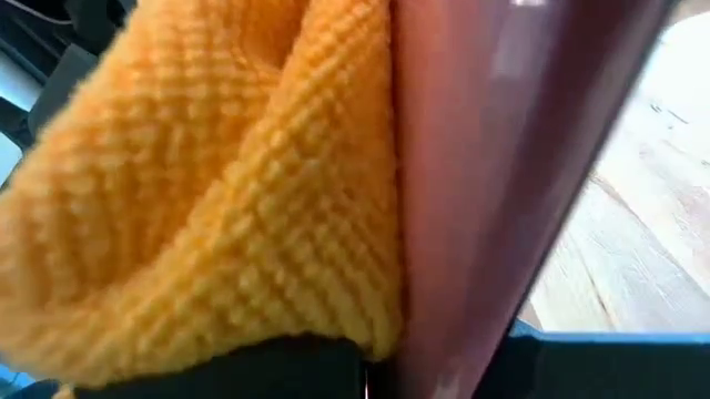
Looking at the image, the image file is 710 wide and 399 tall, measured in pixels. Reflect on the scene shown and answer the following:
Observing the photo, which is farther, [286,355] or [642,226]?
[642,226]

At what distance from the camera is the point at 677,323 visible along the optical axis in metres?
0.191

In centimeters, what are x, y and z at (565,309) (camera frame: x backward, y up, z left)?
(-21.9, -6.8, -12.9)

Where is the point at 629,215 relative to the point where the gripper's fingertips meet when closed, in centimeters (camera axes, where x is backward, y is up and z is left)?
(-13.5, 0.8, -17.8)

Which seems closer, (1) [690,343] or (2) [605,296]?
(1) [690,343]

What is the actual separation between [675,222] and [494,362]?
0.268 m

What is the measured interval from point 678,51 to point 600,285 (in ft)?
0.849

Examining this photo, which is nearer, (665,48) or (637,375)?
(637,375)

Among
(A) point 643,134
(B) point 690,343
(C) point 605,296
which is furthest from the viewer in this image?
(A) point 643,134

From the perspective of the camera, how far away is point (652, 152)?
26.8 cm

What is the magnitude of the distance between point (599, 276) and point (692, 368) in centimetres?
22.6

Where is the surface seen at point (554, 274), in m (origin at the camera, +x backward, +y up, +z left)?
(-0.236, -0.049, -0.132)

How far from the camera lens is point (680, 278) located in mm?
206

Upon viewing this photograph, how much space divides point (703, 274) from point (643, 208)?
54 millimetres

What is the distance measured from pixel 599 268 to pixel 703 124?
14.9 cm

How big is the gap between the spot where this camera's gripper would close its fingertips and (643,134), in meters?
0.286

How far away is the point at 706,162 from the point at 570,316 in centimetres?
15.3

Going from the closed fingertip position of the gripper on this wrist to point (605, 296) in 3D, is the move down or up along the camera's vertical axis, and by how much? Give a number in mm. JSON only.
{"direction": "down", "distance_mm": 40}

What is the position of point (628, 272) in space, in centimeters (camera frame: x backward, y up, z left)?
(-21.9, -4.5, -16.9)

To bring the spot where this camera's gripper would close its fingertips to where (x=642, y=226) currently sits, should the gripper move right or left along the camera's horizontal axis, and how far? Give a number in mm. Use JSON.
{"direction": "right", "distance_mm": 180}

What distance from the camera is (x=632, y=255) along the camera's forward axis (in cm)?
22.5

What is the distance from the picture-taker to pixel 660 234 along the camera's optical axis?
0.227 meters

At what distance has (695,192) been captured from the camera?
23.7cm

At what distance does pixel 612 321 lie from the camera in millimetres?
204

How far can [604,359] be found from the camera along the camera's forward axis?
1.40 inches

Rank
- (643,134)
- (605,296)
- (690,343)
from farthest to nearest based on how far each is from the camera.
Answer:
(643,134)
(605,296)
(690,343)

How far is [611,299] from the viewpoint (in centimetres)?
21.2
